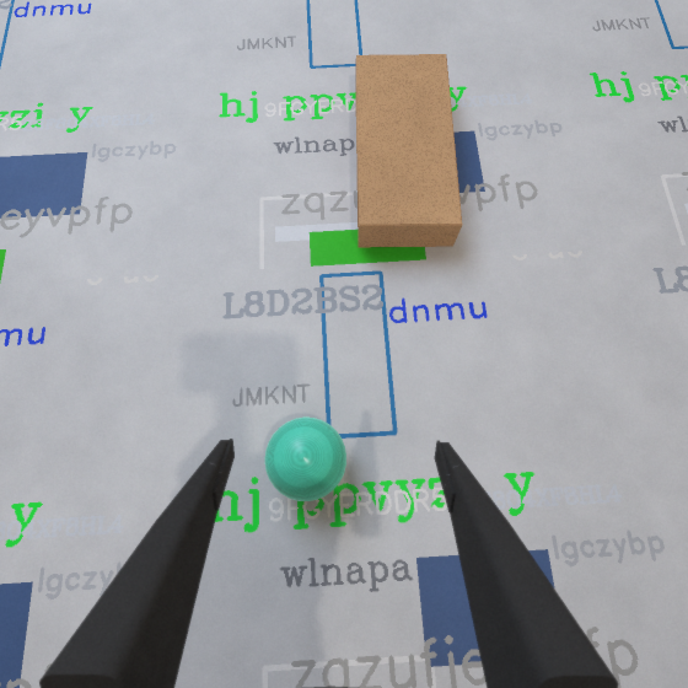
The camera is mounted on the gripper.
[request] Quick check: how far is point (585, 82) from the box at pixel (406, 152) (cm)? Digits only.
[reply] 16.5
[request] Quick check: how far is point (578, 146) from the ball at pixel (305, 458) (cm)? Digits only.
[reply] 28.6
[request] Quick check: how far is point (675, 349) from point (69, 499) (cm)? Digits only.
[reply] 36.5
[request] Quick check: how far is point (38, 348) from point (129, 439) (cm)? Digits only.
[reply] 8.4
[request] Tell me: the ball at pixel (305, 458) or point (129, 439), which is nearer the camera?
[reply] ball at pixel (305, 458)
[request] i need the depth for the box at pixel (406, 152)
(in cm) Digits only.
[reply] 29.2
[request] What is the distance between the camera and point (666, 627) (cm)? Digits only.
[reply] 23.6
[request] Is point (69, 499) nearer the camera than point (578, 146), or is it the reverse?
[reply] point (69, 499)
